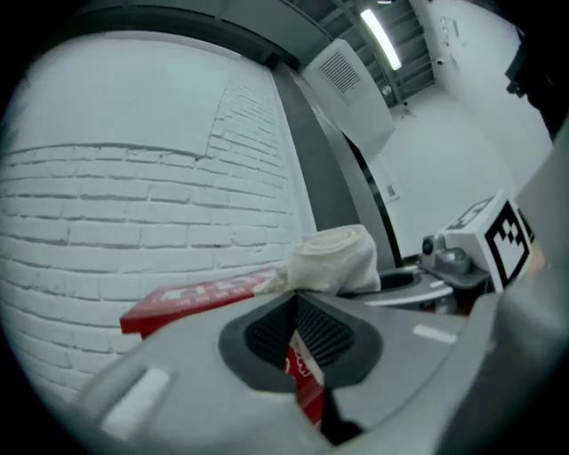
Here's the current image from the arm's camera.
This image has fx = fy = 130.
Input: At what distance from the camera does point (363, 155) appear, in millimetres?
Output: Approx. 2470 mm.
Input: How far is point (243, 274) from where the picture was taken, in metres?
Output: Approx. 0.370 m.
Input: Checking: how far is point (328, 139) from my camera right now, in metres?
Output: Approx. 0.553 m.
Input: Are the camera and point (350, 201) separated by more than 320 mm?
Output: Yes.
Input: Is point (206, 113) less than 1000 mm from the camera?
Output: Yes.
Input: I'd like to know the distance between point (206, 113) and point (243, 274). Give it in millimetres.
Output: Approx. 692 mm.
